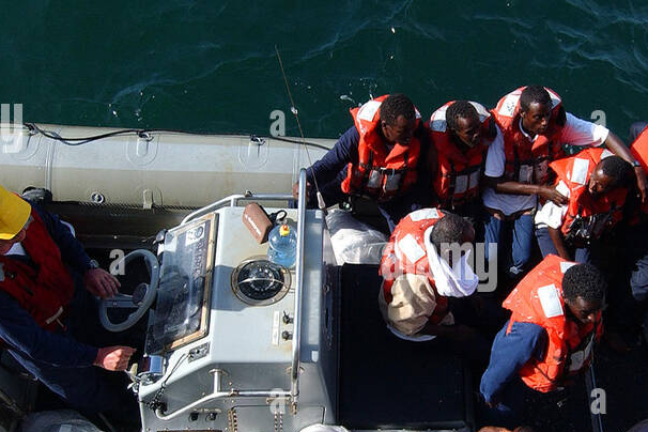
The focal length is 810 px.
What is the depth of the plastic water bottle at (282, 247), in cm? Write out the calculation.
Endpoints: (285, 219), (284, 268)
Actual span ≈ 26.5 cm
Apparent span = √((285 - 284)² + (268 - 219)²) = 49 px
Distance from the camera = focal length × actual span / apparent span = 810 × 26.5 / 49 = 438.1 cm
